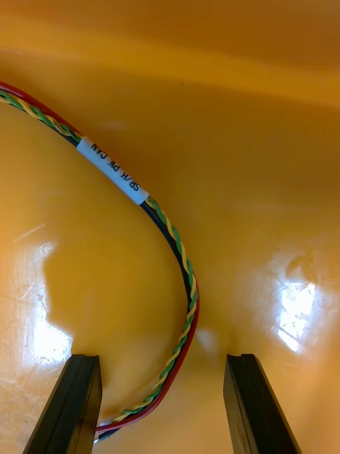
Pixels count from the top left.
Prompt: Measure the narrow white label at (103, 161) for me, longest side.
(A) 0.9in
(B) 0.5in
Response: A

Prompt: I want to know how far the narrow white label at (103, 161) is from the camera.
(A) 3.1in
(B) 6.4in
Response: A

